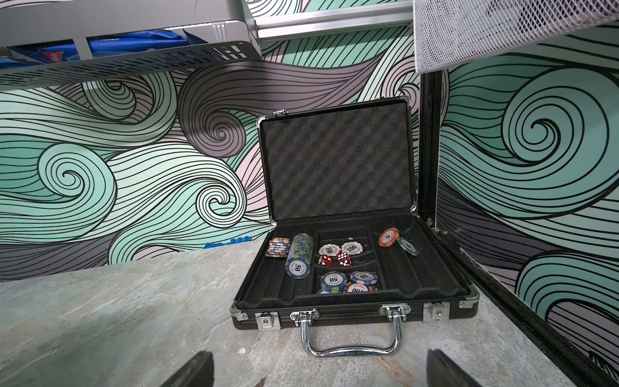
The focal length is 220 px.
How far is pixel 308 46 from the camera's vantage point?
442 millimetres

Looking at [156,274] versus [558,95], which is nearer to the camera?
[558,95]

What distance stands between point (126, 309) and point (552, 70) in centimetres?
66.4

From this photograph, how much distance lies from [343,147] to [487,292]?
0.304 meters

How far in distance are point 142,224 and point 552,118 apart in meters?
0.767

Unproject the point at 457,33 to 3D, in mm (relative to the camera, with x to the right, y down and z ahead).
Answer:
(185, -186, 276)

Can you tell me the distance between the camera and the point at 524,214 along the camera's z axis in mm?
318

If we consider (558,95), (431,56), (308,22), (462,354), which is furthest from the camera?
(308,22)

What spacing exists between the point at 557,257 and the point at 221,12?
1.708 ft

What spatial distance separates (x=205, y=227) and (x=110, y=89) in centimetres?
32.5

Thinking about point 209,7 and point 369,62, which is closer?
point 209,7

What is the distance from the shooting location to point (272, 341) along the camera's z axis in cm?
25.9

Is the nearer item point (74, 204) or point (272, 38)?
point (272, 38)

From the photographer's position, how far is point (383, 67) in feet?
1.507

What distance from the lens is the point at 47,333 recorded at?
329 millimetres

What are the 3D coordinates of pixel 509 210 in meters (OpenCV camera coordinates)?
(0.308, 0.024, 0.339)

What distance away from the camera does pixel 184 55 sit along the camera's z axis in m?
0.324

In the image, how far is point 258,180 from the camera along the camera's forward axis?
52.5 centimetres

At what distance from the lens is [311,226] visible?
0.440 m

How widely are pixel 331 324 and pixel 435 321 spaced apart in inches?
4.60

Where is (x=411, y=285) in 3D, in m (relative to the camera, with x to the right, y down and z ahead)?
(0.129, 0.108, 0.280)

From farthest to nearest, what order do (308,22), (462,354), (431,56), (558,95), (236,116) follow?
(236,116) → (308,22) → (431,56) → (558,95) → (462,354)

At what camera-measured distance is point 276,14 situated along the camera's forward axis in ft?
1.383
